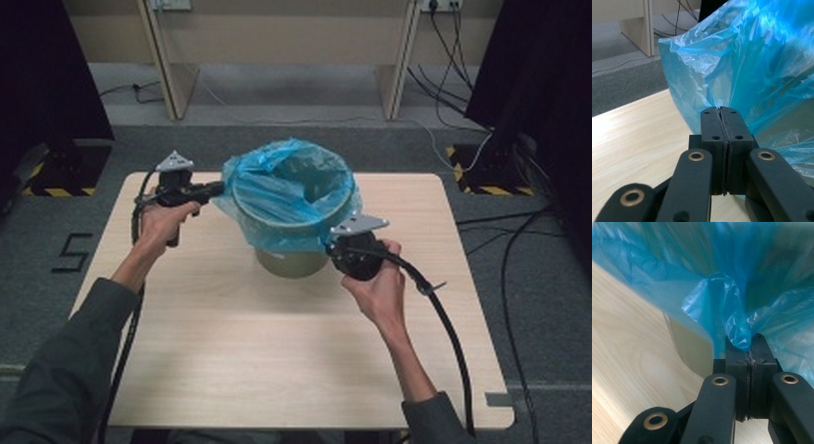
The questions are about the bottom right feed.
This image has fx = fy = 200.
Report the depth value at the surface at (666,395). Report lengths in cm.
22.8 cm
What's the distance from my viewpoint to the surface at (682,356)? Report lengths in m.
0.248 m
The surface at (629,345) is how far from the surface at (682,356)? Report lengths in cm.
7.0 cm
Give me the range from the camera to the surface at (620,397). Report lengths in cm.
22.6 cm
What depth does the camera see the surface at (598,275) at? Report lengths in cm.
33.9 cm
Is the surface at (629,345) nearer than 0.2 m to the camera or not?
no
